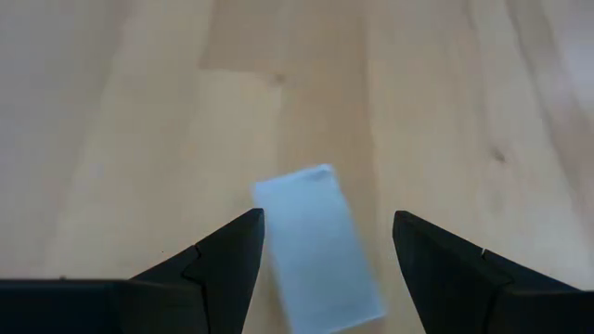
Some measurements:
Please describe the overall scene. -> A single pale blue-grey block lies on a light brown wooden surface with visible grain and a few knots. The two black fingers of a gripper enter from the lower left and lower right, with the block between them in the view. The image is somewhat blurry.
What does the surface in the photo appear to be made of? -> The surface appears to be made of wood.
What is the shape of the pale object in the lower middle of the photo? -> Roughly rectangular
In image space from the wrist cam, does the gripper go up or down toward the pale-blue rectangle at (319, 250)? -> Down
